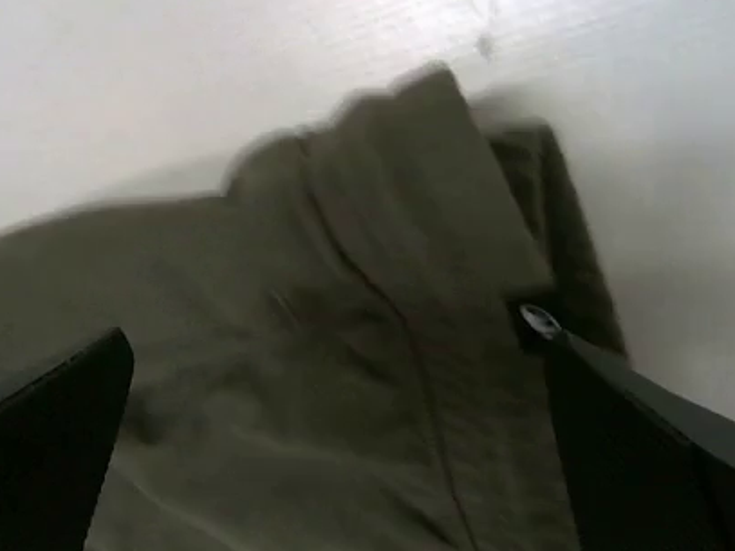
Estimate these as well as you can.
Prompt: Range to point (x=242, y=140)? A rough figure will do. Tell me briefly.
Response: About 27 centimetres from the camera.

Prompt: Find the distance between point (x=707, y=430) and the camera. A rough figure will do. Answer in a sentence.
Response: The depth is 9 centimetres.

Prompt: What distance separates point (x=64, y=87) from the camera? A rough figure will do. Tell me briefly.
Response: About 29 centimetres from the camera.

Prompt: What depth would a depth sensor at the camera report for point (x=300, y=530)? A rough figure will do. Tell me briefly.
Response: 23 centimetres.

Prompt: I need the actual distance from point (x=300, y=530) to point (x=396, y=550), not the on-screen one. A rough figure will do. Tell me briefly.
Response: 3 centimetres or so.

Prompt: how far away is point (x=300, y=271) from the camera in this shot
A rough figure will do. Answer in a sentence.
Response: Point (x=300, y=271) sits about 21 centimetres away.

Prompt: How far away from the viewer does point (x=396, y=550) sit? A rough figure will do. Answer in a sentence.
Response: I'd say 22 centimetres.

